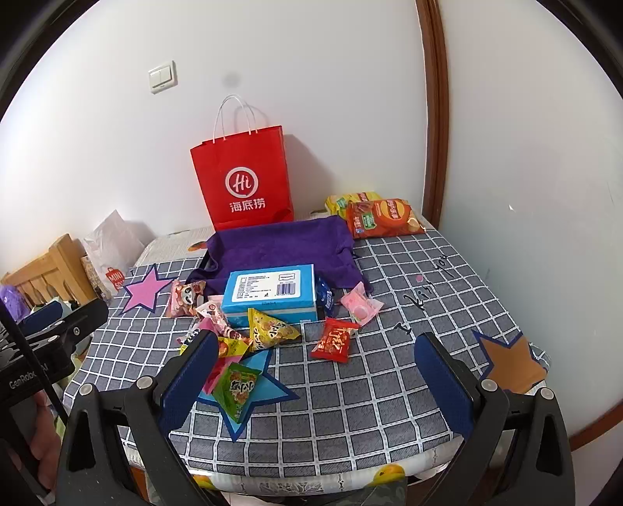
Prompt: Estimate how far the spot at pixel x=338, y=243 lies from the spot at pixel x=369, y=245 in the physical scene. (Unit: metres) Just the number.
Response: 0.078

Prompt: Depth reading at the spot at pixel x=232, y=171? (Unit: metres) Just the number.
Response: 0.530

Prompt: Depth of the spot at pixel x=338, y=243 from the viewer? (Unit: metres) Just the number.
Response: 0.534

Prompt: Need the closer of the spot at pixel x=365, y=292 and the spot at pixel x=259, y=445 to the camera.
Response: spot at pixel x=259, y=445

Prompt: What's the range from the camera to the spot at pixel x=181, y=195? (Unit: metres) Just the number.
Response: 0.655

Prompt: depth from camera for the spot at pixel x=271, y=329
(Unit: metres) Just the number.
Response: 0.334

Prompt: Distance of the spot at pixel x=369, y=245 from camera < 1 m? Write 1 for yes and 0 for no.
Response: 1

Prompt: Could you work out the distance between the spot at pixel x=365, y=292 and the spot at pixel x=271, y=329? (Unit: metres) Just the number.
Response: 0.190

